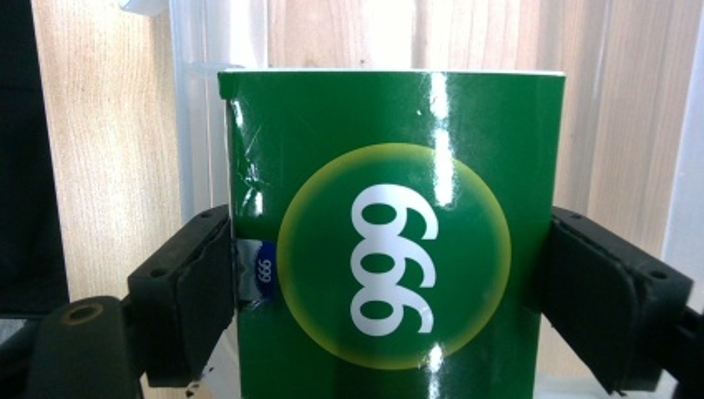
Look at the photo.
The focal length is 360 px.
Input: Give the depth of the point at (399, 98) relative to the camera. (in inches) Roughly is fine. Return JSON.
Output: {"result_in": 3}
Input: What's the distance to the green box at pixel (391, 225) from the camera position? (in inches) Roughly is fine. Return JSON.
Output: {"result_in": 3}
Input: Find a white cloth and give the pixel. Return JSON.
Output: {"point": null}
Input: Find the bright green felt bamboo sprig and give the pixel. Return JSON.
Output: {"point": null}
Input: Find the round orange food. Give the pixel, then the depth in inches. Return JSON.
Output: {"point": null, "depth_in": null}
